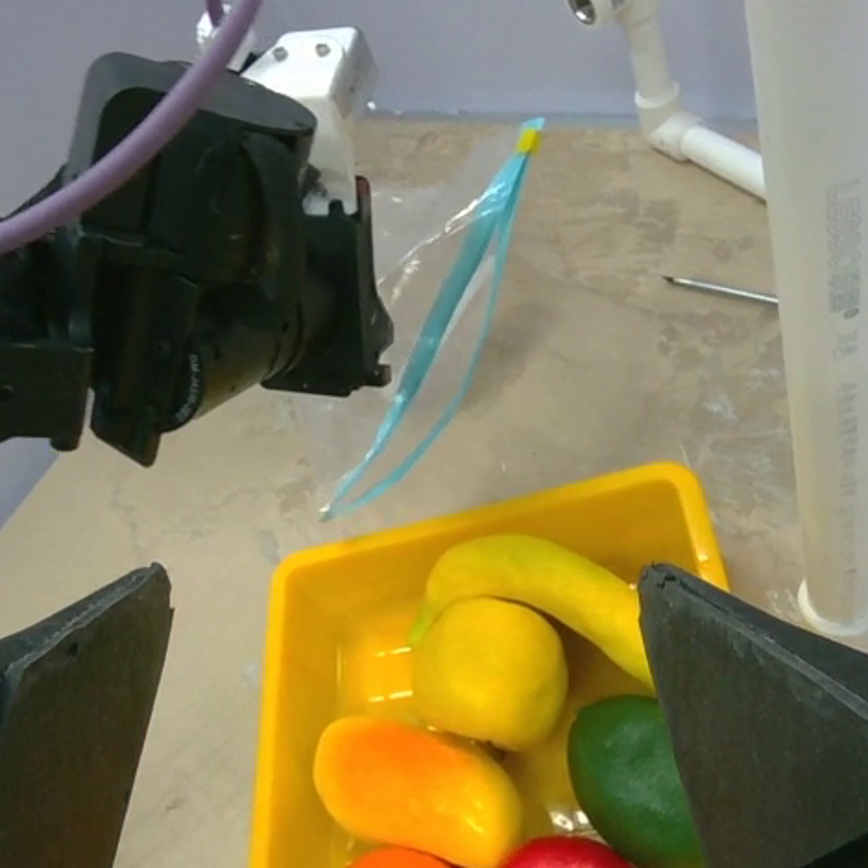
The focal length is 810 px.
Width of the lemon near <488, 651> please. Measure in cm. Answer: 7.6
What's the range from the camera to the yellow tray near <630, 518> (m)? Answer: 0.428
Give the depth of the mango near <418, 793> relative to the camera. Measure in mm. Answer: 382
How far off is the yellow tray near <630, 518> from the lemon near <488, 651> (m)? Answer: 0.108
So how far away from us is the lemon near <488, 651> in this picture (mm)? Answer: 386
